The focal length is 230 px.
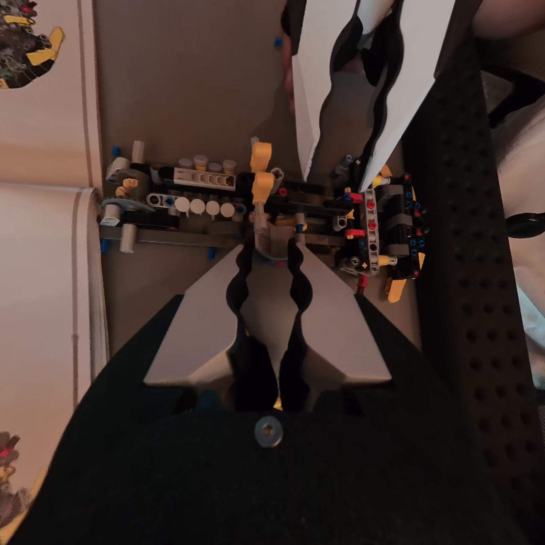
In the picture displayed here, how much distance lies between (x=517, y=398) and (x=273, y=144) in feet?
0.93

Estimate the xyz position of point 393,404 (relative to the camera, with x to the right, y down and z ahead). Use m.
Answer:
(0.031, 0.034, 0.058)

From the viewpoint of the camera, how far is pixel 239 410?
0.15 metres

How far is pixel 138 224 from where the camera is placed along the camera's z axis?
0.464 ft

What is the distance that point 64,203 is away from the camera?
0.415 ft

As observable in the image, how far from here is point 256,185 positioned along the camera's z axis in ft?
0.37

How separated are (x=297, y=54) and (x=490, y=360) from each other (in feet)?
0.83

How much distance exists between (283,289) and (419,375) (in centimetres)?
11.3

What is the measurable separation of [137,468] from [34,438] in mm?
133

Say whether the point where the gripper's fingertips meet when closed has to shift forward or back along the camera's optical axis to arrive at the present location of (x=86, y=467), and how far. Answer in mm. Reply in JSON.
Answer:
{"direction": "back", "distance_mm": 105}

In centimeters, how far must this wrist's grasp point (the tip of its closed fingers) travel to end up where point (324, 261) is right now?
4.6

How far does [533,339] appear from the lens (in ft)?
0.96

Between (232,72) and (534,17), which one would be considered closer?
(232,72)

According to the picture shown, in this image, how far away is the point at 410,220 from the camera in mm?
178

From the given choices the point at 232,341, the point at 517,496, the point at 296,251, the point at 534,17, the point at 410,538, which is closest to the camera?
the point at 410,538

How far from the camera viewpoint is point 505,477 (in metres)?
0.17

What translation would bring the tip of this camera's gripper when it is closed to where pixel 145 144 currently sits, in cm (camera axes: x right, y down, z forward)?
(-9.0, -7.6, 0.9)

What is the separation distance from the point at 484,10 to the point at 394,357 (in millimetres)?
413

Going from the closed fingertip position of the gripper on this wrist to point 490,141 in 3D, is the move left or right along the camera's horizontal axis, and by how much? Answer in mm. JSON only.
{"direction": "right", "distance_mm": 215}

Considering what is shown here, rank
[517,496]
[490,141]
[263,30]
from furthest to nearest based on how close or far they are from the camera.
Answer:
[490,141] → [263,30] → [517,496]

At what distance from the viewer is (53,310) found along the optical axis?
12.4cm

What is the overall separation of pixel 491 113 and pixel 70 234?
2.283 feet

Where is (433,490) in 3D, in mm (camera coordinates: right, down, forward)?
(30, 40, 42)

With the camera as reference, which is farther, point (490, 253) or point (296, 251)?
point (490, 253)

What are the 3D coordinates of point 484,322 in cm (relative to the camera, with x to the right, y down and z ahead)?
(17.4, 4.1, 18.8)

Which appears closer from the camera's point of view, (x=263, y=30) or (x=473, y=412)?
(x=473, y=412)

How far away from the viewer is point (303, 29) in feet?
0.39
